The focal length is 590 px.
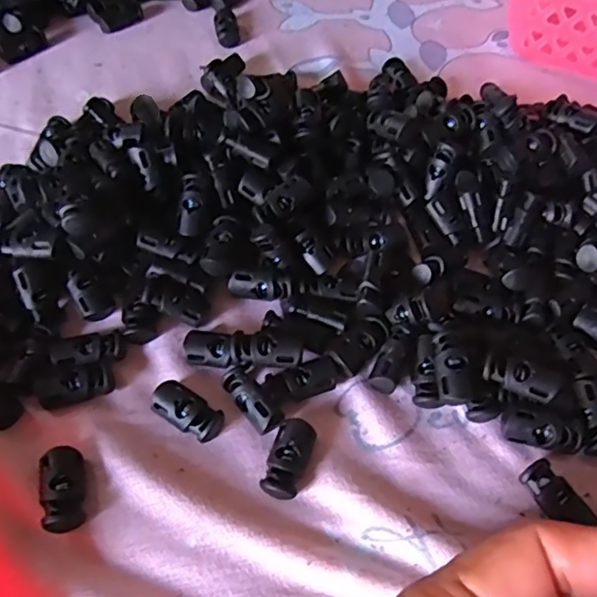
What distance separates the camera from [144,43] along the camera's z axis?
35.7cm

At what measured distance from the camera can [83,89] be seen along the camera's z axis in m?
0.33

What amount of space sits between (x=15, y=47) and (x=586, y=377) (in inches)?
13.65

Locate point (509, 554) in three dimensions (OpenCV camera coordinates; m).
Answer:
(0.056, 0.067, 0.155)

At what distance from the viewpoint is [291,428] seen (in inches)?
8.49

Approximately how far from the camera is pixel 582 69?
1.085 feet

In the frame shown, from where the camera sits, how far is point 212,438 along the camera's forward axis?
8.75 inches

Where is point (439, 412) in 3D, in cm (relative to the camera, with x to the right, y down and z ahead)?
(5.5, 4.4, 23.1)

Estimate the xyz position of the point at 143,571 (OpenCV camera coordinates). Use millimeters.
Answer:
(-51, 89, 193)

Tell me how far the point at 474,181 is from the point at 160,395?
0.17 meters

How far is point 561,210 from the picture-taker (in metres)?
0.27

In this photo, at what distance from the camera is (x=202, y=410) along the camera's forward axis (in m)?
0.22

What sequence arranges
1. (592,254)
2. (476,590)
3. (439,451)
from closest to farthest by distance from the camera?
(476,590), (439,451), (592,254)

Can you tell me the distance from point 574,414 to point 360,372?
8.1 cm

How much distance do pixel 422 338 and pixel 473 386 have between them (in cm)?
2.8

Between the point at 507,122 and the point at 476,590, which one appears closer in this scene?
the point at 476,590

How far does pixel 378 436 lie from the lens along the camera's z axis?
0.733ft

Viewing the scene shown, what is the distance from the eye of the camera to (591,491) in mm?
212

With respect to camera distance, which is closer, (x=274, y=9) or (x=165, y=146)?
(x=165, y=146)

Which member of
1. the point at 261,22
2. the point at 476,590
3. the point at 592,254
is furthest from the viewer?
the point at 261,22

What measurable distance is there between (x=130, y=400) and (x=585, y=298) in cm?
19.2

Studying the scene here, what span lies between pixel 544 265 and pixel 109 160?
0.643 feet

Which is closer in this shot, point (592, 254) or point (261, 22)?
point (592, 254)
